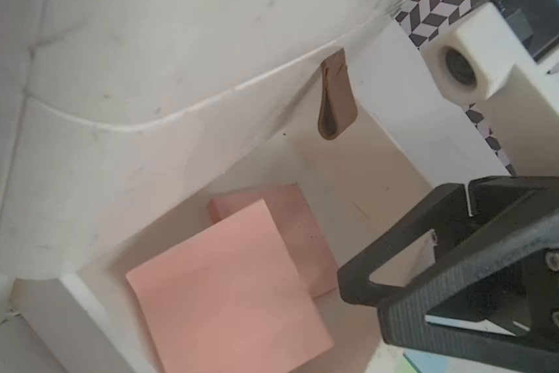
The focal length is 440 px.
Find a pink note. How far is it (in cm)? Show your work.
Location: (234, 322)
Edge pixels: (157, 351), (298, 273)
Apparent size = √((298 − 157)² + (351 − 273)²) = 161 px
Actual size ≈ 8.3 cm
Depth = focal length × actual size / apparent size = 440 × 8.3 / 161 = 22.7 cm
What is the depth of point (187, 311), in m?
0.23
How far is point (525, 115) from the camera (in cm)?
18.5
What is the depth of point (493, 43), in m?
0.18
